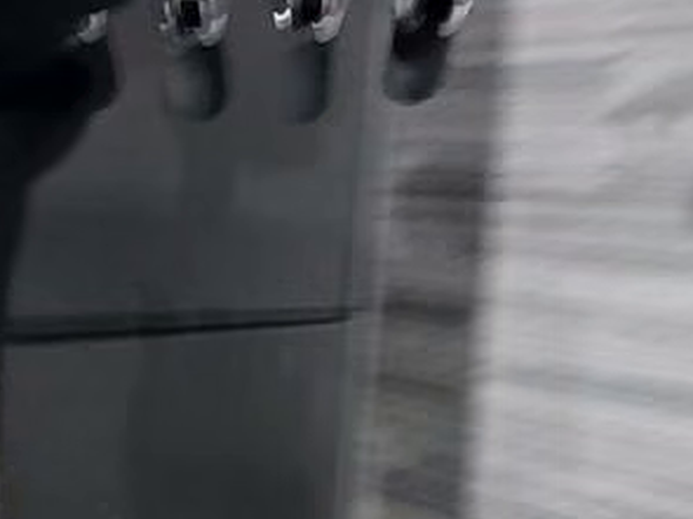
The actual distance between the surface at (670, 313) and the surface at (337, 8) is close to 21 inches.
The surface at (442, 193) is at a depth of 28 inches.
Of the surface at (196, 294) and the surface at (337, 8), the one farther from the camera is the surface at (196, 294).
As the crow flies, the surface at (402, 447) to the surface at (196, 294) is 17 inches.
